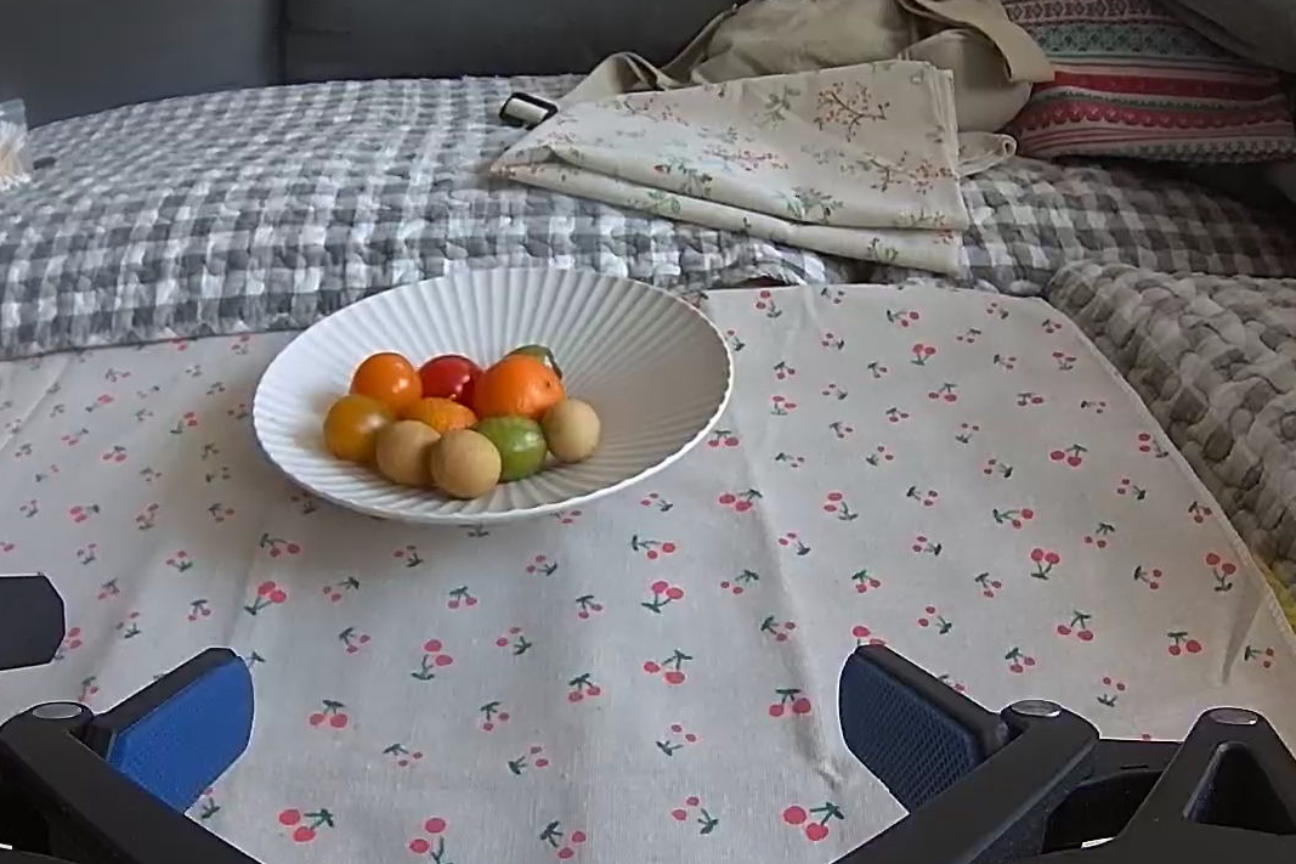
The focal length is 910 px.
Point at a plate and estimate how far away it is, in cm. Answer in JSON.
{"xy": [621, 327], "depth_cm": 45.7}
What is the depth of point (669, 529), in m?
0.372
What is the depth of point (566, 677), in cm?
30.4
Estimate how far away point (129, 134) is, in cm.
84.3
